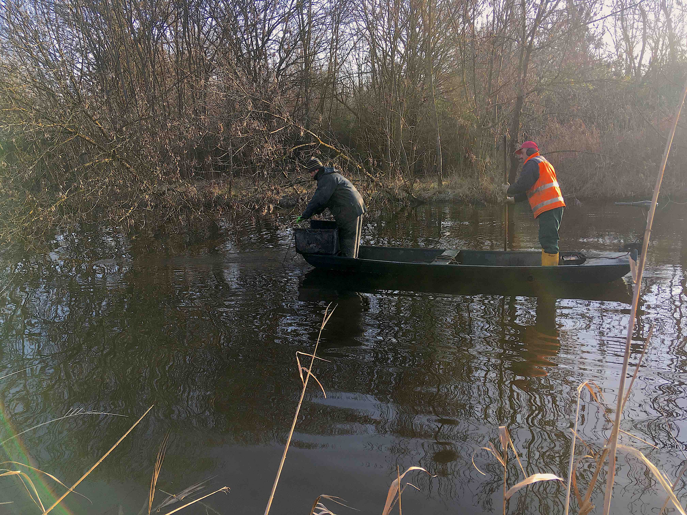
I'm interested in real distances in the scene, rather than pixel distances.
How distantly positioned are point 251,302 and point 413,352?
2.62 metres

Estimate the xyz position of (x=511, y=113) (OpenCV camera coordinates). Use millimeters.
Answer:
(5286, -4532, 15156)

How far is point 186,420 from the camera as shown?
3711 millimetres

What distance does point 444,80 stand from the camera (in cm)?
1648

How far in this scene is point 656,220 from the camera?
1118 cm

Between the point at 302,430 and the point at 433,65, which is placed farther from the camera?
the point at 433,65

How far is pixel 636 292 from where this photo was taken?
1.15 metres

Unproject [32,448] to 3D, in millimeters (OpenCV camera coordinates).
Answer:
(-2225, 1370, 3453)

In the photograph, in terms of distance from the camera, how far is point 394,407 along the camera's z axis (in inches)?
147

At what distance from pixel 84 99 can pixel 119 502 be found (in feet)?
30.5

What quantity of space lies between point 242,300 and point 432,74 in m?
12.1

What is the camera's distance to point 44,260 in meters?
9.30

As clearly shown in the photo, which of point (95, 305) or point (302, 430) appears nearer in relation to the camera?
point (302, 430)

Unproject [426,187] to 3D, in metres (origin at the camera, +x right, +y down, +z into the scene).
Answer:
(2.79, -2.34, 16.25)

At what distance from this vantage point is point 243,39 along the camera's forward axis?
49.8 ft

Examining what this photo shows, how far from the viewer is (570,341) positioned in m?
4.81

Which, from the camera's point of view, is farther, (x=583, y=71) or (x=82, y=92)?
(x=583, y=71)

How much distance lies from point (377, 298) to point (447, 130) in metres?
12.3

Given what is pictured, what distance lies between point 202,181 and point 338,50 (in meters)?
8.14

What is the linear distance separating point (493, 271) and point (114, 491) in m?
4.95

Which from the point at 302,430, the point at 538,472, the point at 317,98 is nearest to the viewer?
the point at 538,472

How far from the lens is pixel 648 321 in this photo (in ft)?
16.9

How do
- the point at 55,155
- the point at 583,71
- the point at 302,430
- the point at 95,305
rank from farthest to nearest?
the point at 583,71 > the point at 55,155 > the point at 95,305 > the point at 302,430
